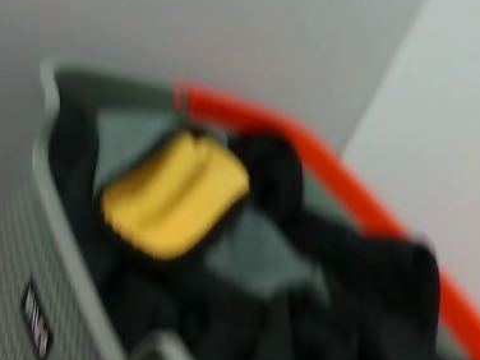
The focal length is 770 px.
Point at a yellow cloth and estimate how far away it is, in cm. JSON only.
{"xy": [161, 207], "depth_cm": 49.4}
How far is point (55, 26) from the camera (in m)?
0.647
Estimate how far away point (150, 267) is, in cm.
45.9
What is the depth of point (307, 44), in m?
0.729
